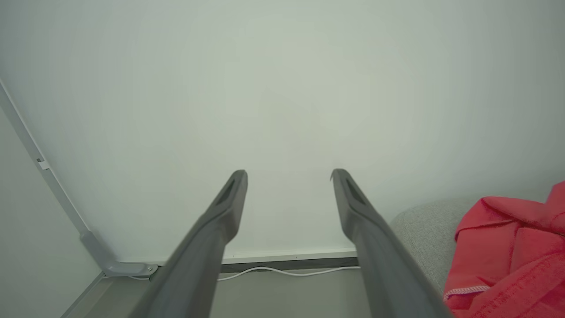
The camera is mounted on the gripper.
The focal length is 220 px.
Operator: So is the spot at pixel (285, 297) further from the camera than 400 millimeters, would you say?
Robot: Yes.
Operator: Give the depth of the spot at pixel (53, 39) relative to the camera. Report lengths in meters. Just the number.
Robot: 0.441
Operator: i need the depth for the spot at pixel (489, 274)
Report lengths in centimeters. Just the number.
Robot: 18.7
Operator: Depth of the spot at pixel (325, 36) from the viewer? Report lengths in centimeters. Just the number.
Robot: 40.3
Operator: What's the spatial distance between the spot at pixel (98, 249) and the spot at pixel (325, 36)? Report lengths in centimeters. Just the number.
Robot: 87.2
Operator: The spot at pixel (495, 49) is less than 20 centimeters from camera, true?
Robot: No.
